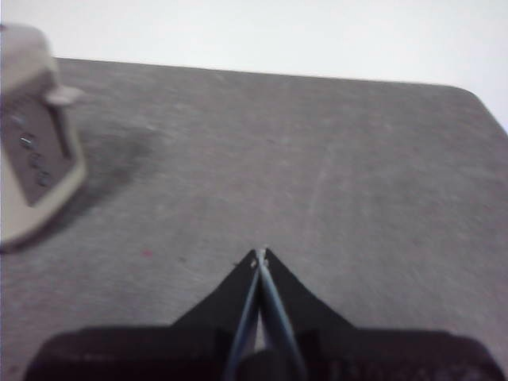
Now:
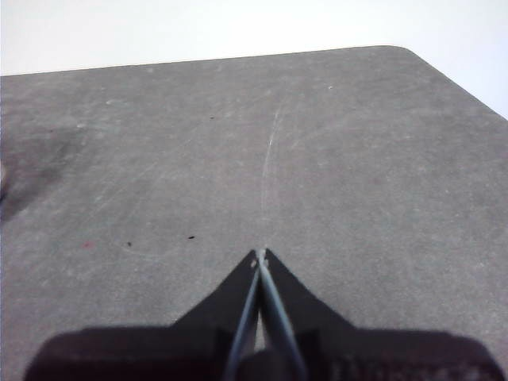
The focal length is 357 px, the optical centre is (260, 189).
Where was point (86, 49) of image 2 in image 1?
[164, 48]
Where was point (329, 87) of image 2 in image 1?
[387, 126]
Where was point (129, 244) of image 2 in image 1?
[182, 260]
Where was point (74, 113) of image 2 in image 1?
[146, 113]
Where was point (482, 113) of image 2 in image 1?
out of view
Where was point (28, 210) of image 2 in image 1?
[100, 208]
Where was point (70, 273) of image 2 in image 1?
[130, 278]
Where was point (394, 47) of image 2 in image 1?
[462, 90]
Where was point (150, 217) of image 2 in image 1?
[202, 237]
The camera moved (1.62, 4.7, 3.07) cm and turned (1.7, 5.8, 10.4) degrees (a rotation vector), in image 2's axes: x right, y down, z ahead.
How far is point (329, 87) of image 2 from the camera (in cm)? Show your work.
Match in image 1: (387, 126)
Lens distortion: small
Without the rotation = (387, 126) rotated by (-1.7, -5.8, -10.4) degrees = (335, 121)
Shift in y = 121 − 87 = 34 px
Pixels from centre = 121 − 189 = -68 px
Depth = (focal length × move down − pixels from centre × move ahead) ÷ shift = (357 × 4.7 − (-68) × 3.07) ÷ 34 = (1677.9 − (-208.76)) ÷ 34 = 1886.66 ÷ 34 = 55.5 cm
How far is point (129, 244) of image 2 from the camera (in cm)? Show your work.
Match in image 1: (182, 260)
Lens distortion: small
Without the rotation = (182, 260) rotated by (-1.7, -5.8, -10.4) degrees = (158, 290)
Shift in y = 290 − 244 = 46 px
Pixels from centre = 290 − 189 = 101 px
Depth = (focal length × move down − pixels from centre × move ahead) ÷ shift = (357 × 4.7 − 101 × 3.07) ÷ 46 = (1677.9 − 310.07) ÷ 46 = 1367.83 ÷ 46 = 29.7 cm
